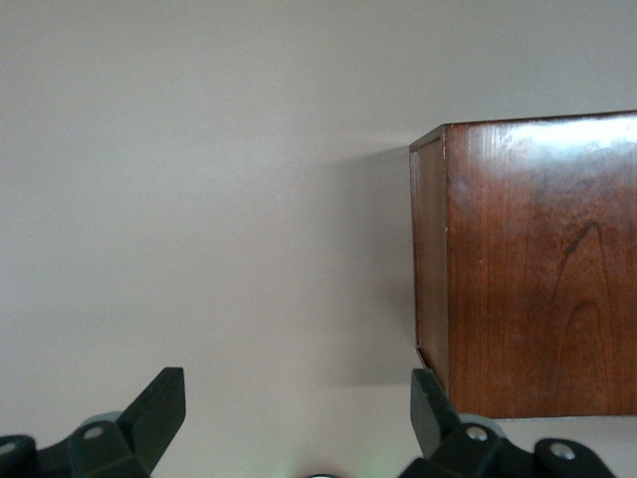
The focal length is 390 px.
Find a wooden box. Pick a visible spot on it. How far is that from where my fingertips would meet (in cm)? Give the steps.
Where the fingertips would meet: at (297, 389), depth ≈ 16.4 cm
Wooden box: at (525, 203), depth ≈ 41.6 cm
Forward = object depth - fingertip depth = 41.6 - 16.4 = 25.2 cm
Right of the fingertips ≈ 23.1 cm
Down from the fingertips ≈ -10.5 cm
Distance = √(forward² + right² + down²) = √(25.2² + 23.1² + (-10.5)²) = 35.8 cm
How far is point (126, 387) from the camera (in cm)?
70.9
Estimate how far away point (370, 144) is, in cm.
62.2
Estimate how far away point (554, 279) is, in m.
0.426
